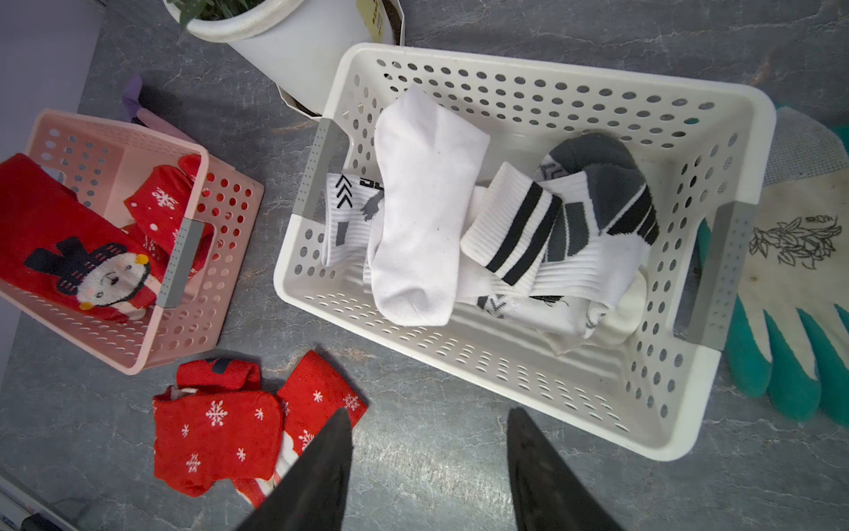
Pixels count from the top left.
**Question:** How far are the gripper fingertips from the plain white sock @ (429, 146)?
**Answer:** Around 19.1 cm to the plain white sock @ (429, 146).

**Question:** How far are the gripper fingertips from the white basket @ (694, 129)?
**Answer:** Around 25.4 cm to the white basket @ (694, 129).

